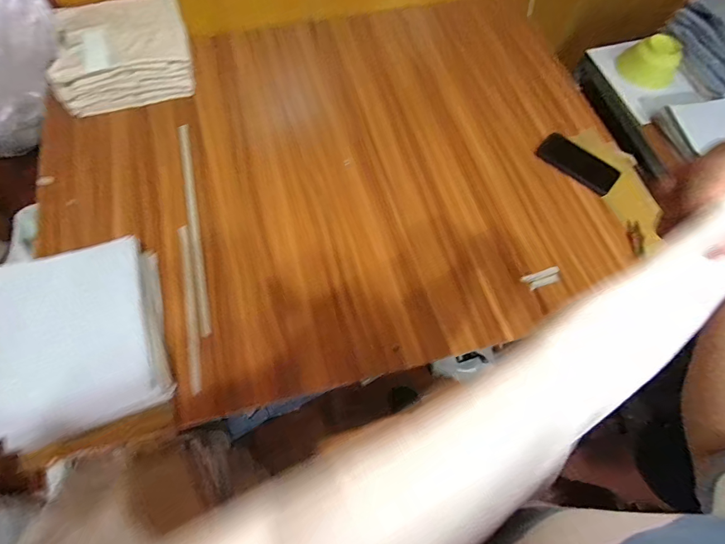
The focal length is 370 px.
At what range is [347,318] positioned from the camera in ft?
2.147

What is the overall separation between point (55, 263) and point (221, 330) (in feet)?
0.872

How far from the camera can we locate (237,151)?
2.573 ft

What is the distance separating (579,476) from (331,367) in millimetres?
846

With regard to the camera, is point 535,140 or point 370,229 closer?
point 370,229

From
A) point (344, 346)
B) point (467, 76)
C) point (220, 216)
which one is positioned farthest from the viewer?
point (467, 76)

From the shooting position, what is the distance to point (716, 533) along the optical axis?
22.0 centimetres

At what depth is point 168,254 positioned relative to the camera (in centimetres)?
67.6

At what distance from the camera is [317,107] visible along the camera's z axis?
0.859m

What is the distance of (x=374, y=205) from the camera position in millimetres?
757

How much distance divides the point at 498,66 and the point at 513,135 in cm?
22.7

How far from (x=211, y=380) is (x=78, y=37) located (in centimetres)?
74.8

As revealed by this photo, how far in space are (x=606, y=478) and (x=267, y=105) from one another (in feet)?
4.078

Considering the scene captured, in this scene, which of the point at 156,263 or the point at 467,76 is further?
the point at 467,76

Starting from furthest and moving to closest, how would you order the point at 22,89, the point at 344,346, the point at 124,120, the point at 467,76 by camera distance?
the point at 22,89 → the point at 467,76 → the point at 124,120 → the point at 344,346

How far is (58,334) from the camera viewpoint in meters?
0.535

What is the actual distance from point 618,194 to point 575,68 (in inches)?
17.14

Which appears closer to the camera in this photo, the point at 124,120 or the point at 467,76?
the point at 124,120

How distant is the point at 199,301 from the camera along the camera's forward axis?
64.6cm

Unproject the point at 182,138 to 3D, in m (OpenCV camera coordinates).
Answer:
(-0.386, -0.286, 0.787)

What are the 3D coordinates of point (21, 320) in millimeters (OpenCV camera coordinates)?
(-496, 71, 517)

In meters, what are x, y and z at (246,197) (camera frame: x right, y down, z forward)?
(-0.235, -0.150, 0.742)

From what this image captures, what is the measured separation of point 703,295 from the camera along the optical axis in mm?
285
